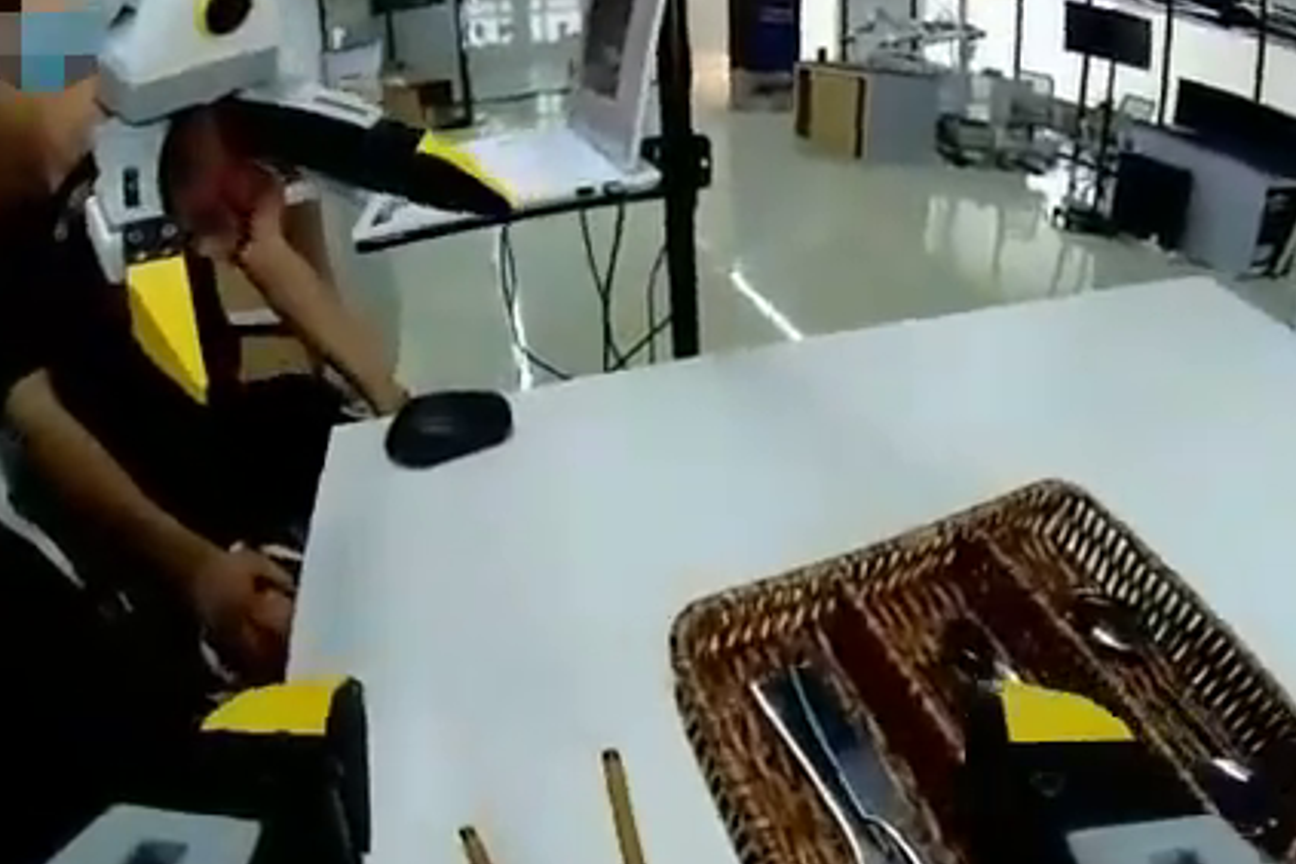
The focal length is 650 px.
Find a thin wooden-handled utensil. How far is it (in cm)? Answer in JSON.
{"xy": [611, 758], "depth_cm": 26.3}
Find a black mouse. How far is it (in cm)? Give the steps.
Location: (442, 424)
Endpoints: (387, 442), (508, 405)
Size in pixels = sqrt((508 - 387)^2 + (442 - 405)^2) = 127 px
Physical size: about 9.7 cm
Distance from the camera = focal length * physical size / size in pixels = 650 * 9.7 / 127 = 49.6 cm
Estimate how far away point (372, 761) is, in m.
0.253
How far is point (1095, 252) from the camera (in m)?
3.107
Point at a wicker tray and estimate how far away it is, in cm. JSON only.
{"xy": [994, 568], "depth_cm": 29.3}
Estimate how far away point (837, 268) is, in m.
2.889
